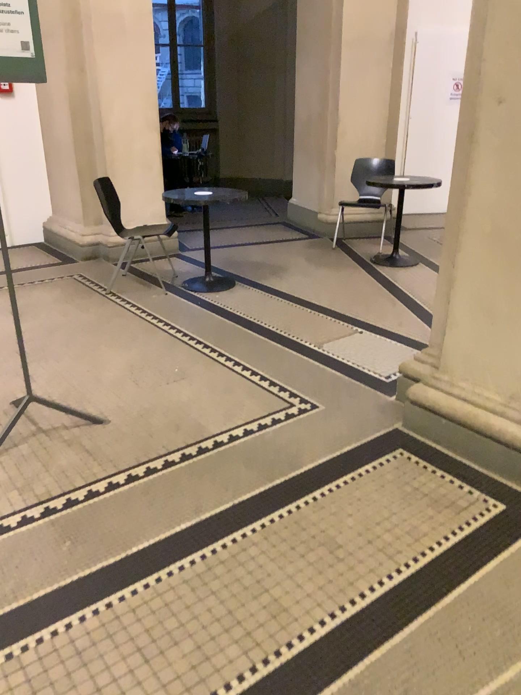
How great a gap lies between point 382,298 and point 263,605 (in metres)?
2.89

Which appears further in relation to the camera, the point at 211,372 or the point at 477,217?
the point at 211,372

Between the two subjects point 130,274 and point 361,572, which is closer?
point 361,572

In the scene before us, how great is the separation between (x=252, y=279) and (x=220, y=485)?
8.92 ft

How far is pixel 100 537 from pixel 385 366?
1.79 metres

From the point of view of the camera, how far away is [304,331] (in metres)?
3.64

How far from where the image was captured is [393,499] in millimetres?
2096

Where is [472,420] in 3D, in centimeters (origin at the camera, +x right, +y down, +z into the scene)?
(85, 32, 231)

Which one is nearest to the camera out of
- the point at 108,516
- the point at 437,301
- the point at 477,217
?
the point at 108,516

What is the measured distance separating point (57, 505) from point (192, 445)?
1.99 ft

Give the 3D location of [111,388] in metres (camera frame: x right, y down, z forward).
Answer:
(-0.76, 0.25, 2.94)

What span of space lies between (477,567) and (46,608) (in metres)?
1.30

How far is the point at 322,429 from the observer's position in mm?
2578

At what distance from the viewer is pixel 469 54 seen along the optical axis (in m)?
2.07

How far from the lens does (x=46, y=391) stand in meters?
2.89

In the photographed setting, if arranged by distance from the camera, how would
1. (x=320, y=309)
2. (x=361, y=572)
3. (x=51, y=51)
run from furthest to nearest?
(x=51, y=51) > (x=320, y=309) > (x=361, y=572)

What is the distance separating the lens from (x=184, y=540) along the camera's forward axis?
1906mm

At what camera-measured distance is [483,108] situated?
203 centimetres

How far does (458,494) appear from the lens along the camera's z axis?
2123 millimetres

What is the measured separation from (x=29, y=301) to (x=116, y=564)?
9.41ft

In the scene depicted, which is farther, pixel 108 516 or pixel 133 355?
pixel 133 355

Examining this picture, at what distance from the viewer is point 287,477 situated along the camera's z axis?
2.24 m

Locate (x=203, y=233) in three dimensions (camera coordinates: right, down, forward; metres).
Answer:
(-0.44, -0.83, 4.50)
